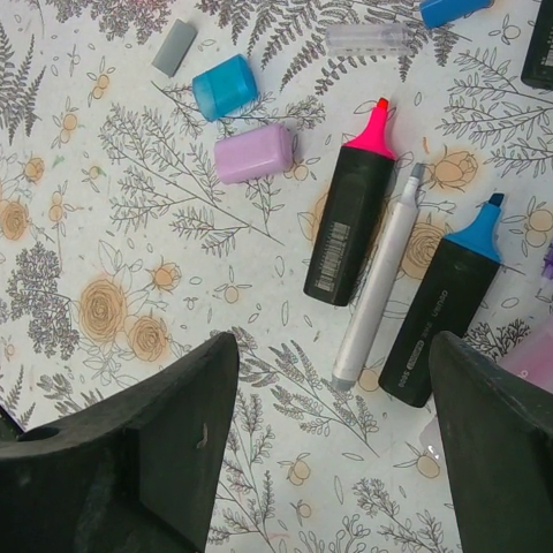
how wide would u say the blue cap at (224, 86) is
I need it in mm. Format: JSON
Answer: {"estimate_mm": 34}
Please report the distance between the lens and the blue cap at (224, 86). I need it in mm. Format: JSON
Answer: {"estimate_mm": 265}
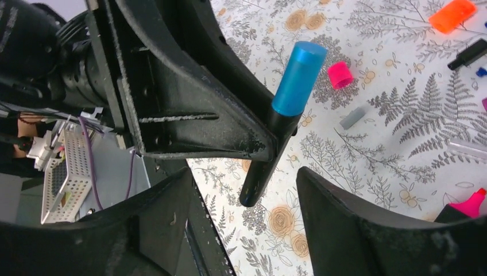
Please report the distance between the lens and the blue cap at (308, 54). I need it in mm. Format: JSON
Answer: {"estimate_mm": 108}
